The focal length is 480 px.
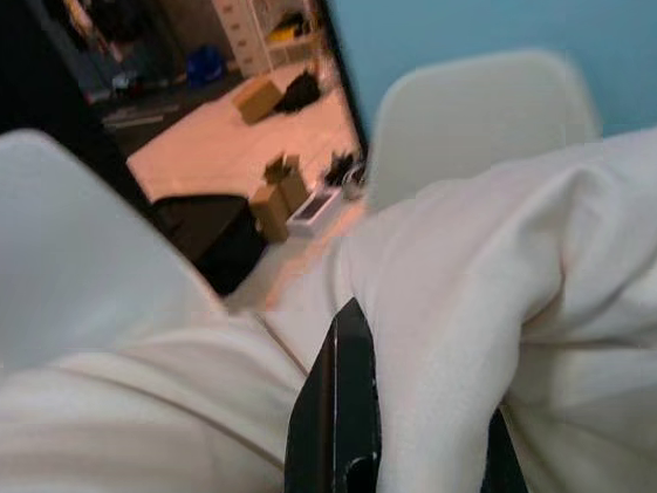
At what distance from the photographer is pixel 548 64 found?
1.607ft

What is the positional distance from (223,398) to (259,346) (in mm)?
20

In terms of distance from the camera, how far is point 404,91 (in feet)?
1.892

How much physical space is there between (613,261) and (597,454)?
0.040 metres

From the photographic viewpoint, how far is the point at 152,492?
79mm

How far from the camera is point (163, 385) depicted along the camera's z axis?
102 mm

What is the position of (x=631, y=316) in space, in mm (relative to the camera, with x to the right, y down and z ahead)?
(50, 12, 77)

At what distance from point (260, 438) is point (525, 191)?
0.232 feet

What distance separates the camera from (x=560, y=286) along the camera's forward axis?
7.7 cm

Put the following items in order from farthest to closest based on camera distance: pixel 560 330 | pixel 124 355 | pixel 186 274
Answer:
1. pixel 186 274
2. pixel 124 355
3. pixel 560 330

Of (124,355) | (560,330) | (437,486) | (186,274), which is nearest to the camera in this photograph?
(437,486)

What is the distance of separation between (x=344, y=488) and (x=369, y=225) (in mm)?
76

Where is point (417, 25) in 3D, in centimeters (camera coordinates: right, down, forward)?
(10.2, -25.3, 54.4)

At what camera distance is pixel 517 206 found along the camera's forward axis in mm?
77

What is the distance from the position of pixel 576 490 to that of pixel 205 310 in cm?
89.4

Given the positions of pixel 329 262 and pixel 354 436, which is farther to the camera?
pixel 329 262

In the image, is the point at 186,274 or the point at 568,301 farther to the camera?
the point at 186,274

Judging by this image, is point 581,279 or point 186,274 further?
point 186,274

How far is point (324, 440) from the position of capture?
65 mm

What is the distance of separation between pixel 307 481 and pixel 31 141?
98.7cm

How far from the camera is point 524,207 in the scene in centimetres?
7.6

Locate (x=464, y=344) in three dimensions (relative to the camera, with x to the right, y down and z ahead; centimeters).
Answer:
(1.9, 1.3, 6.4)

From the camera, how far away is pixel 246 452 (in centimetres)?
9.5
